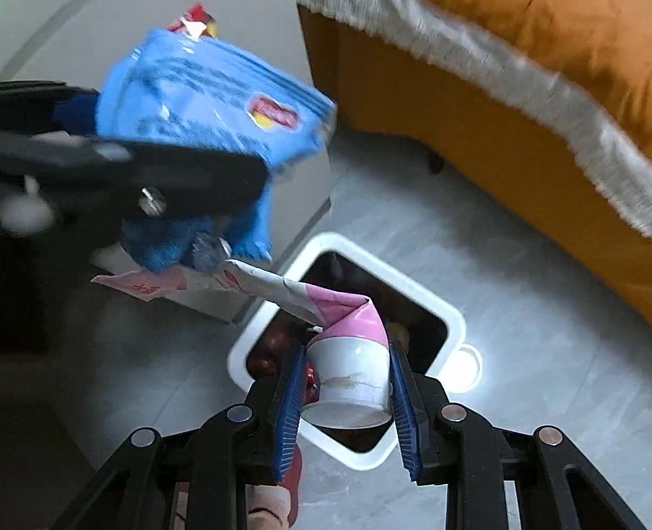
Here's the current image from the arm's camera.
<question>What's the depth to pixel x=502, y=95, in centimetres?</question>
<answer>33.1 centimetres</answer>
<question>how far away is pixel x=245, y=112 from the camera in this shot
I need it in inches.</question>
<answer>3.7 inches</answer>
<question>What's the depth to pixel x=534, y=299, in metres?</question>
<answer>0.589 metres</answer>
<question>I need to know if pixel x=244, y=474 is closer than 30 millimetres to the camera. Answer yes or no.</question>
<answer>no</answer>
